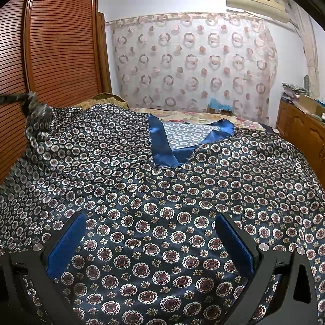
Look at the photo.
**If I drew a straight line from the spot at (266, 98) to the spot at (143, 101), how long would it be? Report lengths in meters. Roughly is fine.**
That's roughly 1.78 m.

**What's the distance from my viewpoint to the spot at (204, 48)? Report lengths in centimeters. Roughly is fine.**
It's 156 cm away.

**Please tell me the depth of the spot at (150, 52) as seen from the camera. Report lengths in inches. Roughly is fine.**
About 70 in.

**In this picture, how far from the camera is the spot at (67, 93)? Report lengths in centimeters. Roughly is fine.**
It's roughly 94 cm from the lens.

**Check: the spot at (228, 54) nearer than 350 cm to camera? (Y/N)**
Y.

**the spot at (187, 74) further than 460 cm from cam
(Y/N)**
N.

